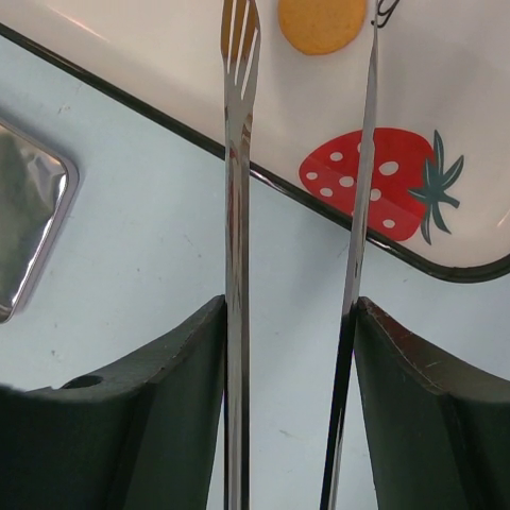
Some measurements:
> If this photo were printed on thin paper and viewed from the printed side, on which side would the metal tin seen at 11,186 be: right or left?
left
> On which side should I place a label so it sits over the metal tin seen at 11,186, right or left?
left
